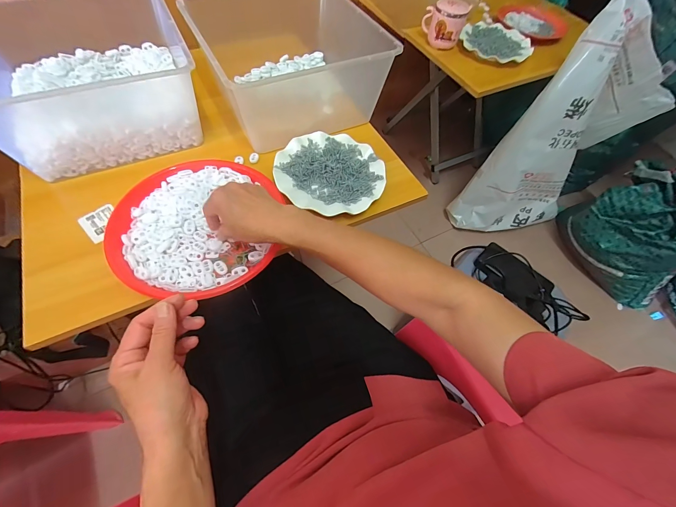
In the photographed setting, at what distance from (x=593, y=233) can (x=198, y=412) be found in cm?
111.4

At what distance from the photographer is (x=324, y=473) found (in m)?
0.270

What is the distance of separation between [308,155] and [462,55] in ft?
1.654

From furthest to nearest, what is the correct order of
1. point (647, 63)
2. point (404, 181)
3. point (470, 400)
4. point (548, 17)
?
point (548, 17), point (647, 63), point (404, 181), point (470, 400)

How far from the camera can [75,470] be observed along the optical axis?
0.678 m

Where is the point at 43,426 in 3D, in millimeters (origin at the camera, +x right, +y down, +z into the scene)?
(-502, 294, 518)

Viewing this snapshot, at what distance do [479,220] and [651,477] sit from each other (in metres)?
0.938

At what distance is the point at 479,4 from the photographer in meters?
0.851

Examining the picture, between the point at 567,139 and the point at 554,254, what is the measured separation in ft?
1.486

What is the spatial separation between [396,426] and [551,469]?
153 mm

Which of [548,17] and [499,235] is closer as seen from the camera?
[548,17]

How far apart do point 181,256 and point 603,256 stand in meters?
1.118

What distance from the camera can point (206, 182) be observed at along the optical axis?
0.474 metres

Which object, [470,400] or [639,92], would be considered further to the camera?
[639,92]

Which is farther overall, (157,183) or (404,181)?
(404,181)

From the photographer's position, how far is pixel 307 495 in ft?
0.850

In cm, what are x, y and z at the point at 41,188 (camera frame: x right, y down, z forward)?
(-45.3, -10.0, 46.3)

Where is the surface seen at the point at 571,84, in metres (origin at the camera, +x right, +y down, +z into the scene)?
(0.523, -0.379, 0.682)

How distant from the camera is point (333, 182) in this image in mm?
506

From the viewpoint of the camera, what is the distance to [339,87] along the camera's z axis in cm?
61.2

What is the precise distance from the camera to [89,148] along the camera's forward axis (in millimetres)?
455

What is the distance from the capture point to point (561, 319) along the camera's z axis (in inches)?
21.87

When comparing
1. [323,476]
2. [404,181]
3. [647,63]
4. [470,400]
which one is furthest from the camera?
[647,63]
